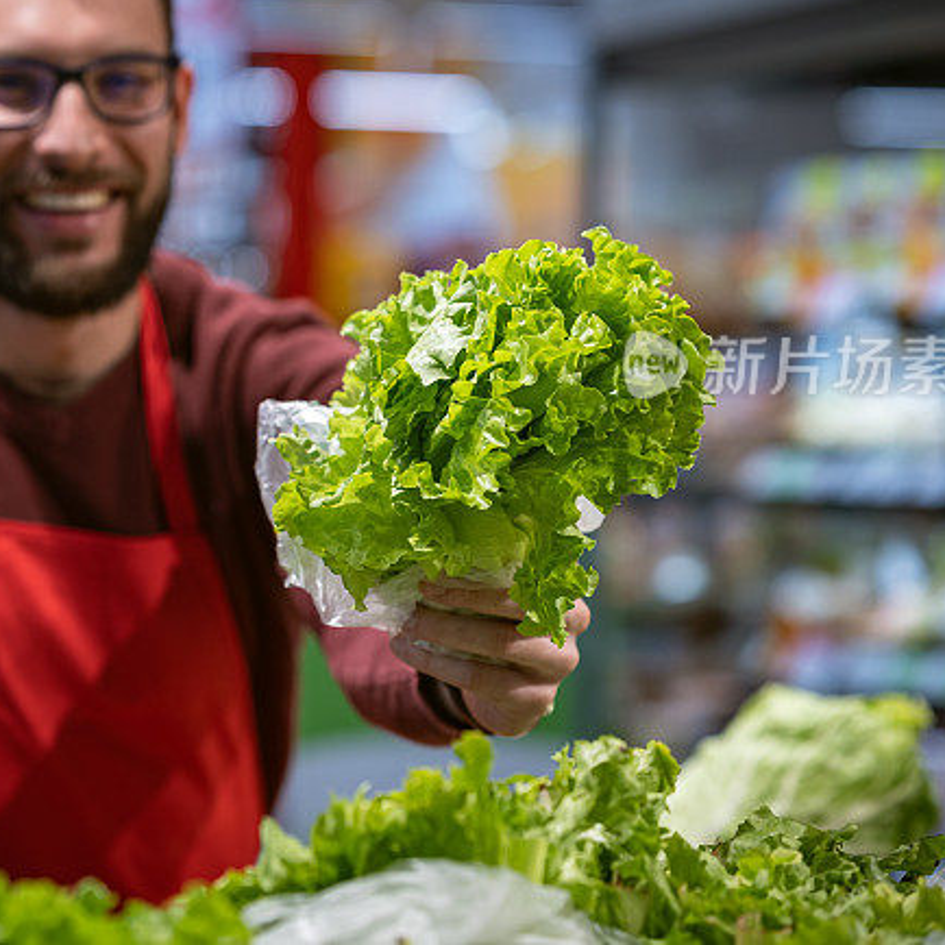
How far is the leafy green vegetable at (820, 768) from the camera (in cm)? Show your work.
Edge pixels: (667, 798), (939, 815)
Physical span ≈ 39.5 cm
Apparent span = √((939 - 667)² + (815 - 798)²) = 273 px
Focal length ≈ 1690 px
Distance = focal length · physical span / apparent span = 1690 · 39.5 / 273 = 244.5 cm
